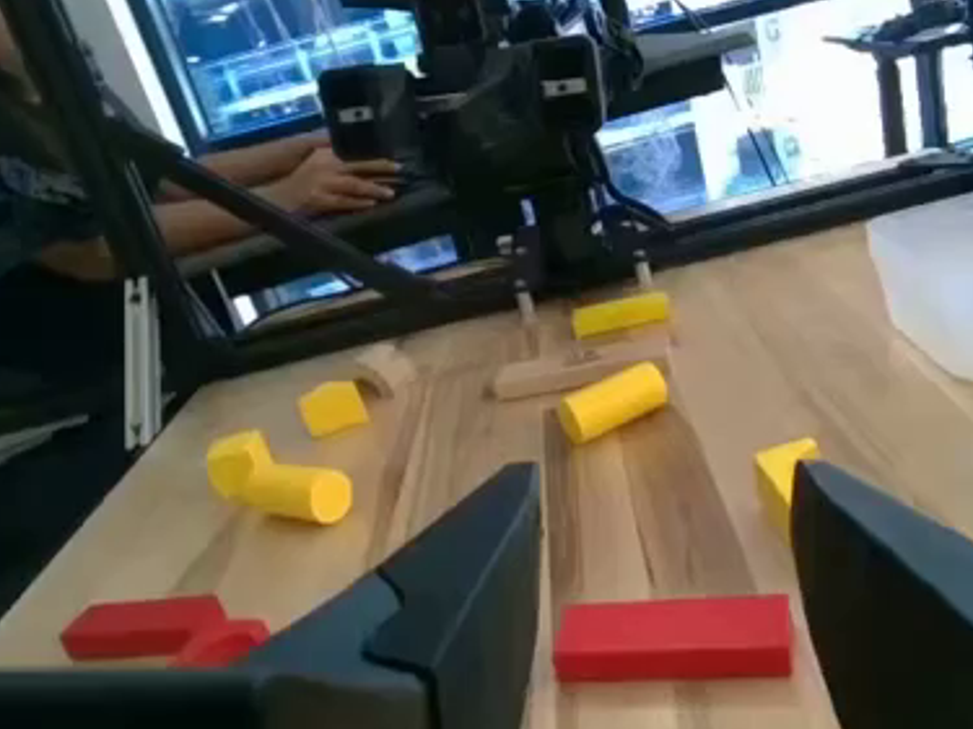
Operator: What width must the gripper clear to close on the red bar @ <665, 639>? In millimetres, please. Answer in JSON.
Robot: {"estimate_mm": 30}
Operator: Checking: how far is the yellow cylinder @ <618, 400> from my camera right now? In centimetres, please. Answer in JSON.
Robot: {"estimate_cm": 49.5}
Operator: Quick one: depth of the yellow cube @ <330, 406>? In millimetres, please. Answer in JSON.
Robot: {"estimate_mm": 588}
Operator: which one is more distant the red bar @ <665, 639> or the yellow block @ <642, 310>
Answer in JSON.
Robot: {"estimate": "yellow block"}
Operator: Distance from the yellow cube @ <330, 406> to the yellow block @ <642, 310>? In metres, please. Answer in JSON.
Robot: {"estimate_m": 0.236}
